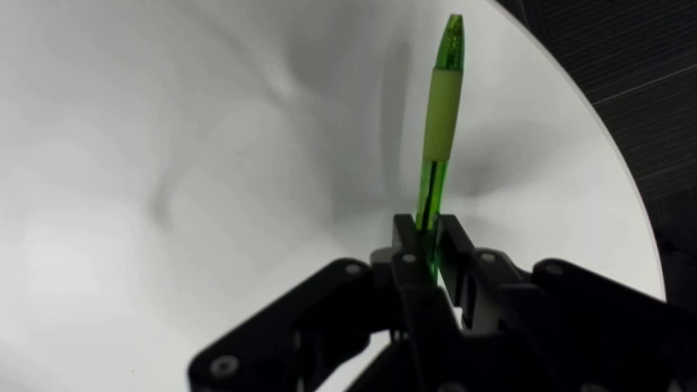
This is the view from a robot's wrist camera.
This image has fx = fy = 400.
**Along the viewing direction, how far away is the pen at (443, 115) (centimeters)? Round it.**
15 centimeters

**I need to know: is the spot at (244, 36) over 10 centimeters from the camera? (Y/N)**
Y

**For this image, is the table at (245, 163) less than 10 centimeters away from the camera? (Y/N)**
N

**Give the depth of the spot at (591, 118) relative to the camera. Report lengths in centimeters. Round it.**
19 centimeters

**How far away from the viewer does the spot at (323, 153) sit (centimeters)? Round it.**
21 centimeters

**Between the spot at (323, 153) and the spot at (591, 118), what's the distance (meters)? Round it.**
0.13 meters

